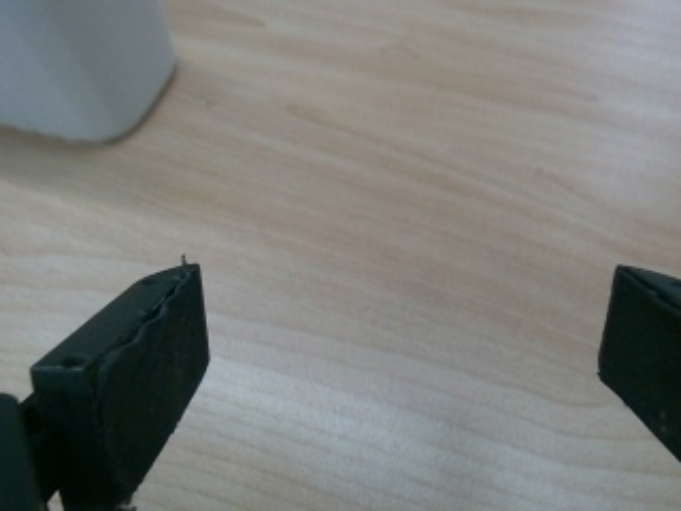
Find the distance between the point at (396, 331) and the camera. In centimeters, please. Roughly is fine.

About 16 centimeters from the camera.

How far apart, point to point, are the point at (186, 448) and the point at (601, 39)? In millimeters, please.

approx 281 millimeters

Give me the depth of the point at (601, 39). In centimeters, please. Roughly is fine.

The depth is 25 centimeters.

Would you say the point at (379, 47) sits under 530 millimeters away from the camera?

yes

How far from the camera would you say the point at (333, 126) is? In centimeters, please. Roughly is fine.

About 21 centimeters.

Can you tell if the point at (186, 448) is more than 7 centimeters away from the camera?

yes

